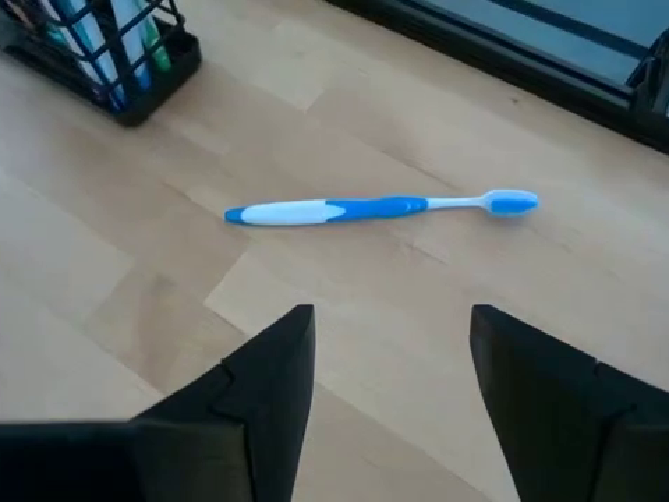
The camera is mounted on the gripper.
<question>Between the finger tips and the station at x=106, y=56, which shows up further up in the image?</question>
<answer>the station at x=106, y=56</answer>
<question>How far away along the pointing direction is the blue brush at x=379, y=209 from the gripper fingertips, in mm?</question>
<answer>159 millimetres</answer>
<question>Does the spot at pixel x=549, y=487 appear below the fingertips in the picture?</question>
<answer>yes</answer>
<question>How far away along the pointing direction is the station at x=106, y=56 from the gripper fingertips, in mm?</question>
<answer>189 millimetres</answer>
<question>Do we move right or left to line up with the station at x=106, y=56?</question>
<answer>left</answer>
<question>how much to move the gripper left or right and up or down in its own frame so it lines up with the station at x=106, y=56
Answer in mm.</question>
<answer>left: 157 millimetres / up: 68 millimetres</answer>
